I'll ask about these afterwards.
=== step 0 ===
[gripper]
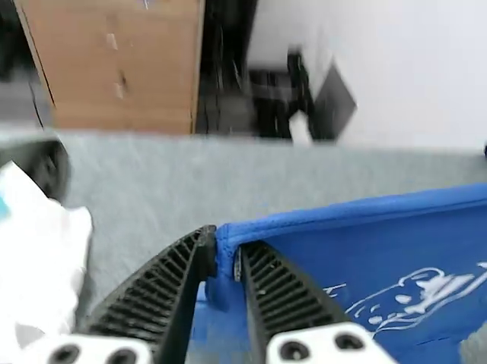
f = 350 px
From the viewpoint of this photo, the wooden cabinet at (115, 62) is 110.0 cm away.
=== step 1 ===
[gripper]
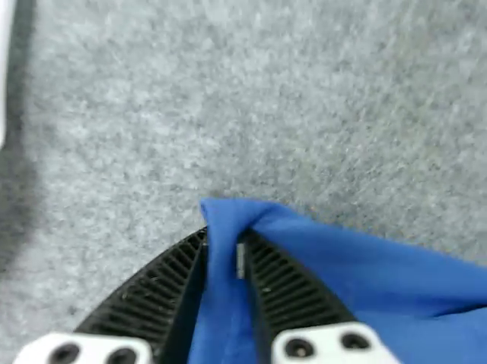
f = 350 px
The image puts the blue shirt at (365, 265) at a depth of 12.4 cm.
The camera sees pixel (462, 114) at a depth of 11.8 cm.
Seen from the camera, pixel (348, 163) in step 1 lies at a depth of 11.9 cm.
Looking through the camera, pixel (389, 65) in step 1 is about 11.2 cm away.
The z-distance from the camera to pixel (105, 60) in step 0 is 109.2 cm.
